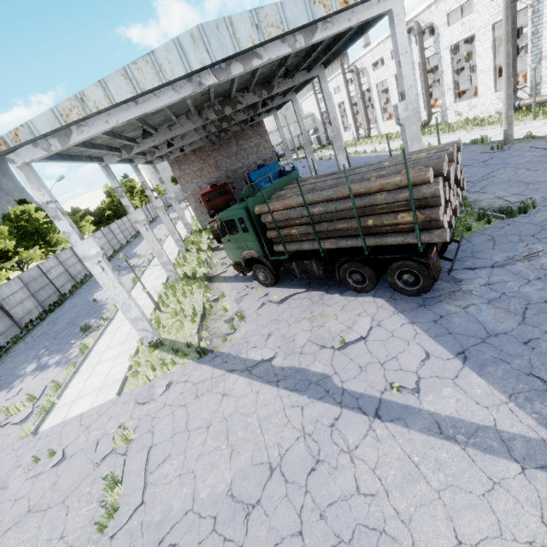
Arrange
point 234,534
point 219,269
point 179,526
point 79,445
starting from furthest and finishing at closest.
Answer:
point 219,269 > point 79,445 > point 179,526 > point 234,534

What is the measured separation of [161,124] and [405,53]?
11.7 m

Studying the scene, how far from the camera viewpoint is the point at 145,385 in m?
9.25

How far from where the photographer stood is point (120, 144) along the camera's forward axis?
46.8 feet

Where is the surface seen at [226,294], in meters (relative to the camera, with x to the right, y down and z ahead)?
(-2.29, 1.01, 13.20)

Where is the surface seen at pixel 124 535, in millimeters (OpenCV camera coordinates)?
(-2897, 5088, 5312)

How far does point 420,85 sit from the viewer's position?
3181 cm

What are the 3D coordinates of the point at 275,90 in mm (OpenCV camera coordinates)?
(119, -10180, 15188)

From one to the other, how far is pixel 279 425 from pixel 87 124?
402 inches

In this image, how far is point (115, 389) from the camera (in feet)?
32.0

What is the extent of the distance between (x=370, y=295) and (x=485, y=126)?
78.4 feet

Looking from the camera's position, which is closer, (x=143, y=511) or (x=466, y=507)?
(x=466, y=507)

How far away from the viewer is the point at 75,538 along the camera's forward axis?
18.5 ft

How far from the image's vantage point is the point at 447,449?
15.0ft

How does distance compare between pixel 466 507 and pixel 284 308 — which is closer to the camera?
pixel 466 507

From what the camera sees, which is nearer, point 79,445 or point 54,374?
point 79,445

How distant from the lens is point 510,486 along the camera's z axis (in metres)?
3.91

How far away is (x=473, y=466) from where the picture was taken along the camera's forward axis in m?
4.25

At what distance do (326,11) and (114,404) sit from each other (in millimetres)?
14039

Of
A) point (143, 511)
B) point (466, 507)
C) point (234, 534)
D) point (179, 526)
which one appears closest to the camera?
point (466, 507)

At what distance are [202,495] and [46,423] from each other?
7730 mm

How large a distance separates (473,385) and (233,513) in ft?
16.6

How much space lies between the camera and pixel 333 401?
6.12m
